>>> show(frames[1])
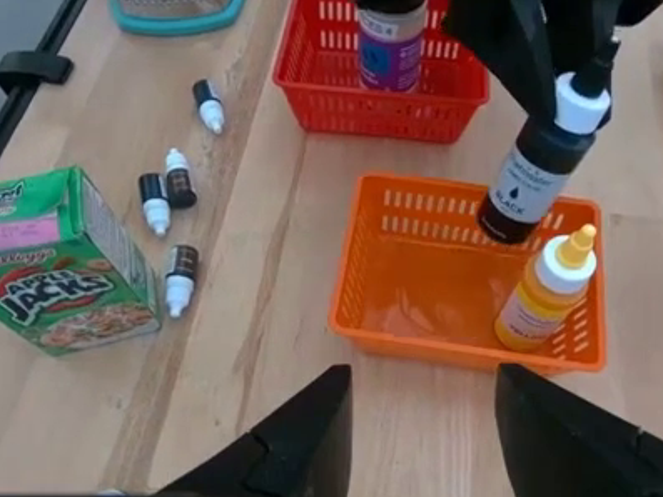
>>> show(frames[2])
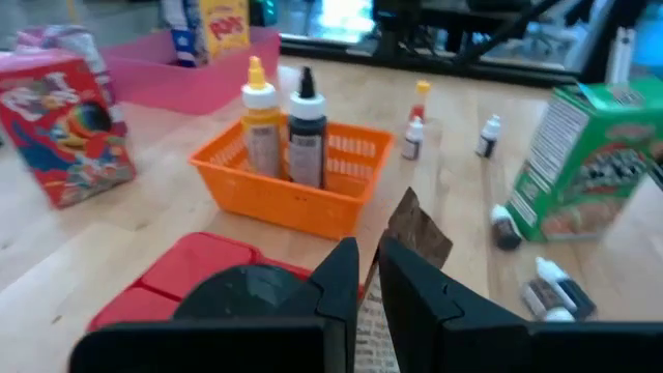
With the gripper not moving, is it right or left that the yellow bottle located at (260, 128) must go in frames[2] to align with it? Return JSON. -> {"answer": "right"}
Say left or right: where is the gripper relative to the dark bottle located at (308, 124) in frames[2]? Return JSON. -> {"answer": "right"}
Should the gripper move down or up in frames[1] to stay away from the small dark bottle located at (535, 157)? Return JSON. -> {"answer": "down"}
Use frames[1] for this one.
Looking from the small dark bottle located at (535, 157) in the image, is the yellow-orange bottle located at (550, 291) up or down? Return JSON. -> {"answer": "down"}
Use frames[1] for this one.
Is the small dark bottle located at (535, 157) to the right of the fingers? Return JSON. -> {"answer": true}
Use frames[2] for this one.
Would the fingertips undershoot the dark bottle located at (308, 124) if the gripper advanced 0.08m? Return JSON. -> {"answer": true}
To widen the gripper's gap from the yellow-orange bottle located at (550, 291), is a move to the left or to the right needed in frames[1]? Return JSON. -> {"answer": "left"}
